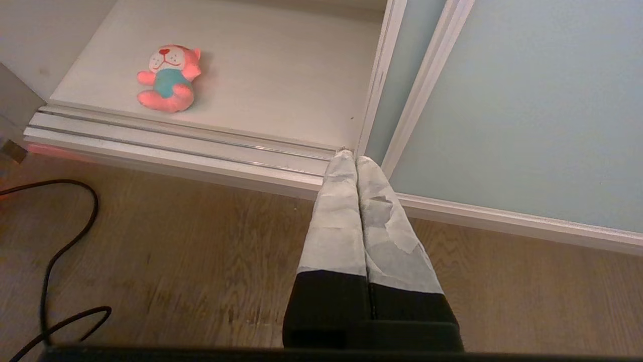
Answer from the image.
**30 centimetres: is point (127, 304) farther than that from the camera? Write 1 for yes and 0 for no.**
1

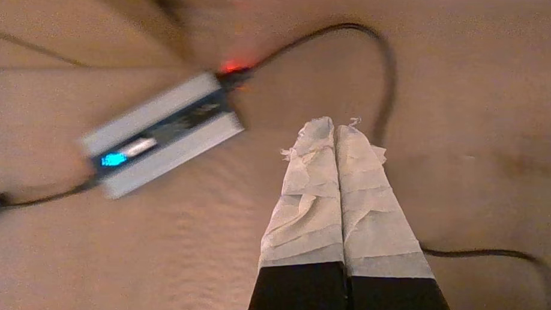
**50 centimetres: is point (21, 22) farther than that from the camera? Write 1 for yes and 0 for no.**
0

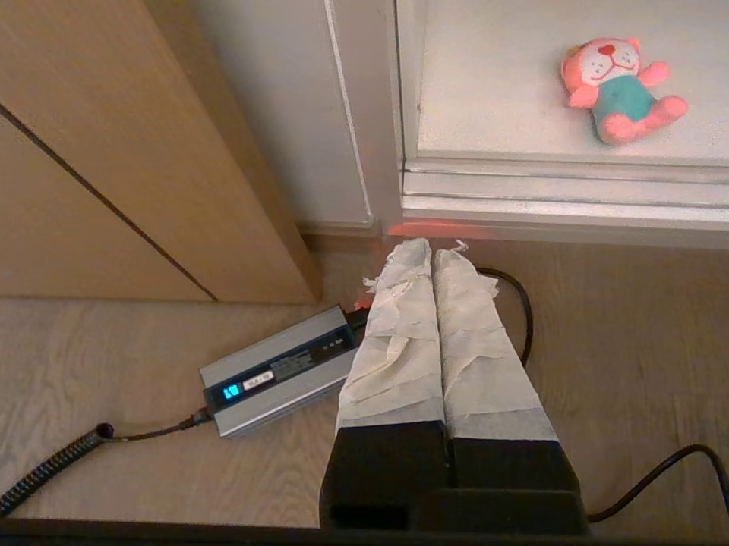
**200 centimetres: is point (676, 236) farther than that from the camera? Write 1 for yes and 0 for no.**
0

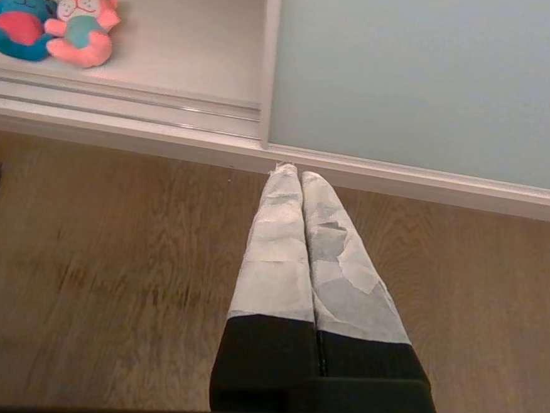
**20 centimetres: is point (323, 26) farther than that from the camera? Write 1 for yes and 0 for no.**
1

